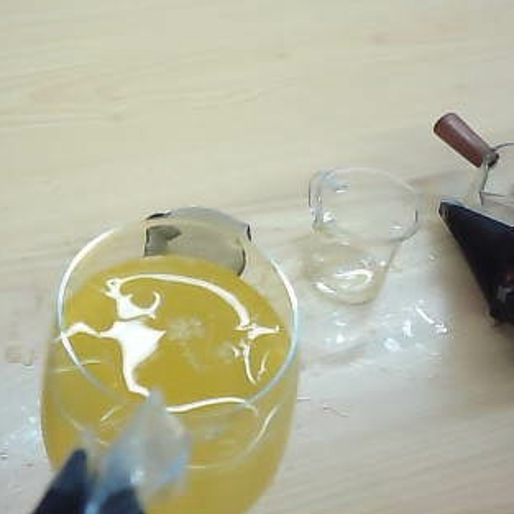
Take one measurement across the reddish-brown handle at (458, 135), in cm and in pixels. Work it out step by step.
Physical size ≈ 4.1 cm
Edge pixels: (440, 117), (483, 160)
Apparent size = sqrt((483 - 440)^2 + (160 - 117)^2) = 61 px
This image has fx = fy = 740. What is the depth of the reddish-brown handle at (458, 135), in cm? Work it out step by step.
Distance = focal length * physical size / apparent size = 740 * 4.1 / 61 = 49.7 cm
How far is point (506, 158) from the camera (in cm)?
50.2
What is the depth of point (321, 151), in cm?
54.9
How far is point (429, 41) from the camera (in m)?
0.662
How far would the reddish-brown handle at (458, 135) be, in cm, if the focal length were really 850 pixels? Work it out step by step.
Distance = focal length * physical size / apparent size = 850 * 4.1 / 61 = 57.1 cm
